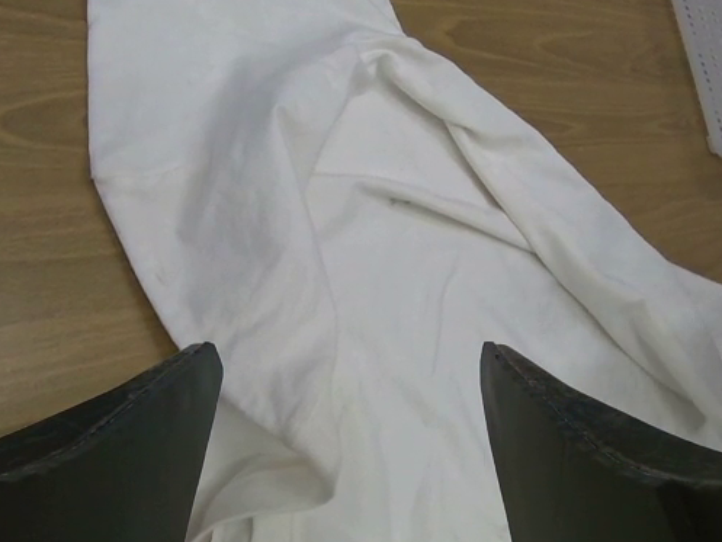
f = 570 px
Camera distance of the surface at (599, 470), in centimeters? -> 7.3 centimeters
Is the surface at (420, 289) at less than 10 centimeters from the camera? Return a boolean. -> False
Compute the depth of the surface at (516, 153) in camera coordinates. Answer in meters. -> 0.426 meters
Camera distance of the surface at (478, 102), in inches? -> 15.4 inches
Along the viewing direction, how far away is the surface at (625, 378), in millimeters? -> 452 millimeters
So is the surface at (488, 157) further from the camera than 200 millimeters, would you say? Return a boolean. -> True
